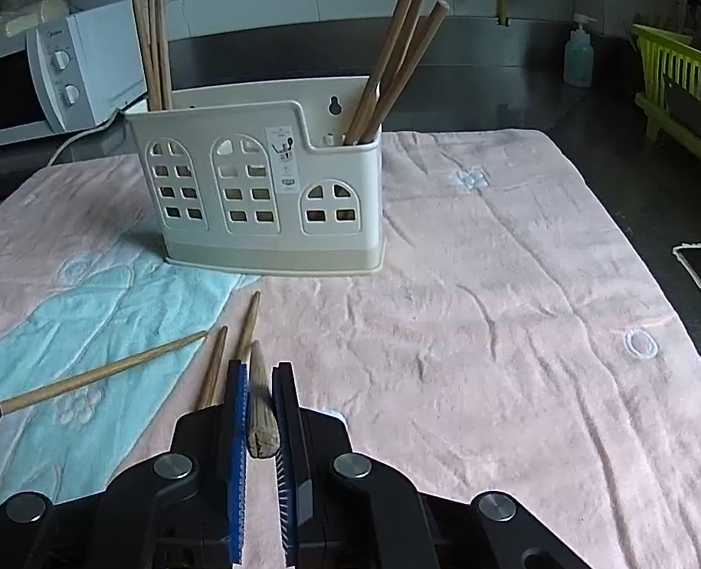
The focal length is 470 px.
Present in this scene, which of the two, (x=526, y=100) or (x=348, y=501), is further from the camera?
(x=526, y=100)

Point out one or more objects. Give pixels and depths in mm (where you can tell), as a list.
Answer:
- darker chopstick (259,403)
- towel (485,350): 309 mm
- holder (263,197): 345 mm

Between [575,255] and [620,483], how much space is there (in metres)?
0.216

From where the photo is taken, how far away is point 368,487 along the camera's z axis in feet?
0.247

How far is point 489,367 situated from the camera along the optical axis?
0.965 feet

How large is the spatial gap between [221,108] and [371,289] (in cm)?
17.3

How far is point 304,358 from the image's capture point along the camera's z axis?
31.2 cm

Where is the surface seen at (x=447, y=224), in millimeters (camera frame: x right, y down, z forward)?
(92, -55, 435)

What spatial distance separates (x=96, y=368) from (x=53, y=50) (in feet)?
2.449

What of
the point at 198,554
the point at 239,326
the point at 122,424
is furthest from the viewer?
the point at 239,326

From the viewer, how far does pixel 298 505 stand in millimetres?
73

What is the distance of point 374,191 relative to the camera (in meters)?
0.345

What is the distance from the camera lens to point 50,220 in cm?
49.1

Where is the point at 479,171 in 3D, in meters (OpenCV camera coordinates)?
(0.152, -0.126, 0.520)

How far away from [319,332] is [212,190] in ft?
0.447

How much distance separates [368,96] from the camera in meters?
0.284

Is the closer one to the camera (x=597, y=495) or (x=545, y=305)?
(x=597, y=495)

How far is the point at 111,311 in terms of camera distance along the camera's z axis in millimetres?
356
